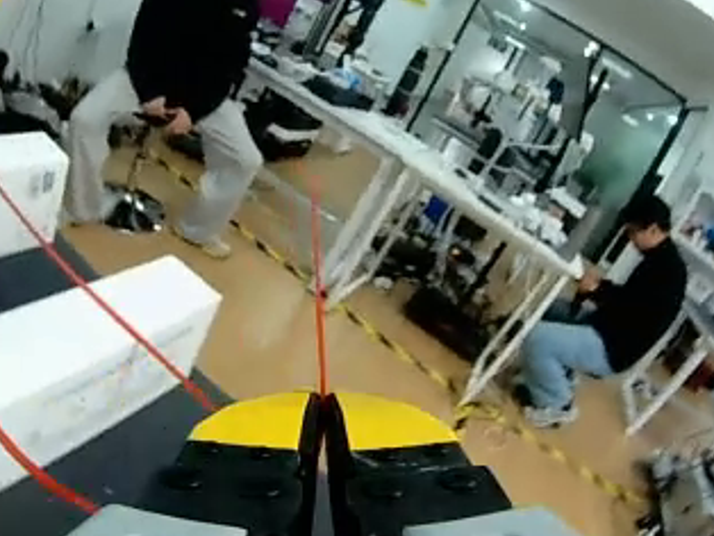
distance camera to the surface at 681,248: 3.46 metres.
the surface at 219,173–the surface at 217,151 distance: 0.09 metres.
range to the surface at 219,173: 1.70 metres.
the surface at 217,151 z-depth: 1.66 metres.
depth reading for the surface at 405,144: 1.90 metres.
direct distance the surface at 405,144–the surface at 69,21: 2.09 metres.
distant one of the surface at 678,407, the surface at 519,462: The surface at 678,407.
the surface at 69,21 distance to camera: 2.15 metres.
